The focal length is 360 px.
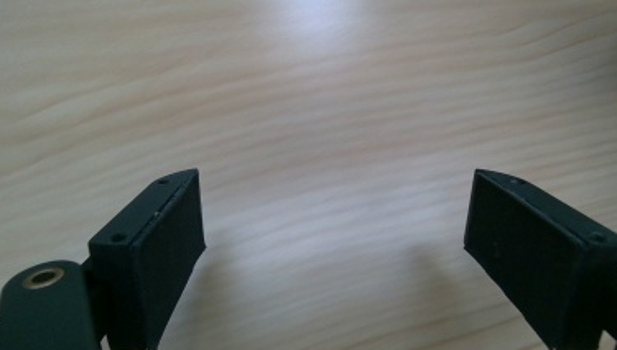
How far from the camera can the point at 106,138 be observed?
12.9 cm

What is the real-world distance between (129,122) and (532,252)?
13.2cm

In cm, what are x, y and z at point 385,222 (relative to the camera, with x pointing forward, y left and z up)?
(11.8, -2.5, -1.6)

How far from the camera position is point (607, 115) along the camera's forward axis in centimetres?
14.3

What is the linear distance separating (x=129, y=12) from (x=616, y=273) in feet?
0.627

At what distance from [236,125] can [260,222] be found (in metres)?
0.040

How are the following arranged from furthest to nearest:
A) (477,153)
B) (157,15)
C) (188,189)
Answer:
(157,15), (477,153), (188,189)

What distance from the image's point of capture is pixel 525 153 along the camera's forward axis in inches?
5.25

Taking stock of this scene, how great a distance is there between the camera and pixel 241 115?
0.136m

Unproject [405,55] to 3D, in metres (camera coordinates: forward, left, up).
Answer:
(0.155, -0.042, 0.052)

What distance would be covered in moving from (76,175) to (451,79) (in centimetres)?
14.8

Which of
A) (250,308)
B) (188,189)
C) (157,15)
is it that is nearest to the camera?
(188,189)

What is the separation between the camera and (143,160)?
0.412ft

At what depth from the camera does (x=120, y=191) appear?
12.0cm

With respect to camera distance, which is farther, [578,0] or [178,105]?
[578,0]

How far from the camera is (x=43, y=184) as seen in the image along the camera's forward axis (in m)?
0.120

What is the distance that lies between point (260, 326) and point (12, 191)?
9.5 centimetres

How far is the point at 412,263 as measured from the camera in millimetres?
112

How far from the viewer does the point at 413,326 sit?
104 mm

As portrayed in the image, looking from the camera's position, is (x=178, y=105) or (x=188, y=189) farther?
(x=178, y=105)

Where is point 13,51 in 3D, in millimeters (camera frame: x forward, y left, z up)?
(147, 125, 52)
